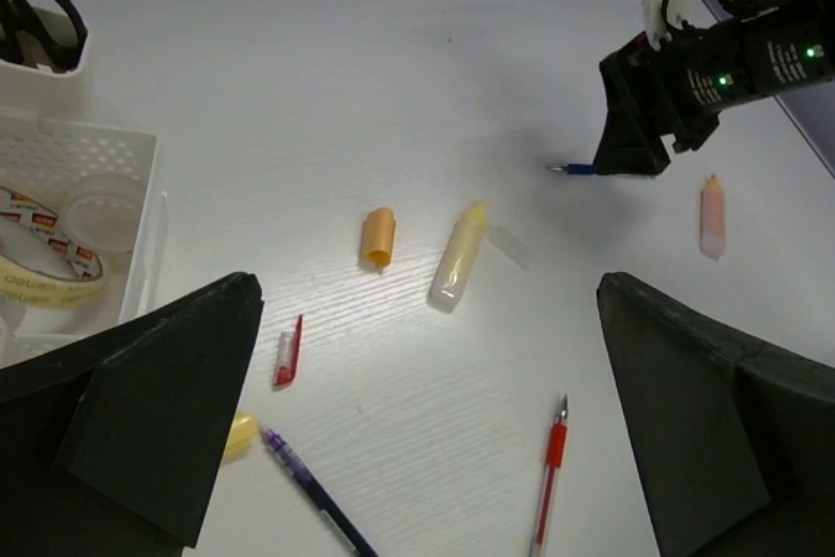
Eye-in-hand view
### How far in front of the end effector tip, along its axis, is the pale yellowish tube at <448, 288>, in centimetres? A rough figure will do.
The remaining forward travel before the fingers are even with the pale yellowish tube at <448, 288> is 16 centimetres.

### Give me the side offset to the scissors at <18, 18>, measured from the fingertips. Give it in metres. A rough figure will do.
Seen from the wrist camera, the scissors at <18, 18> is offset from the fingertips by 0.21 metres left.

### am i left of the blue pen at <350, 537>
No.

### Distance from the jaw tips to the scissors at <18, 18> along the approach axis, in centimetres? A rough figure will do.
The forward offset of the scissors at <18, 18> from the gripper's fingertips along the tool axis is 18 centimetres.

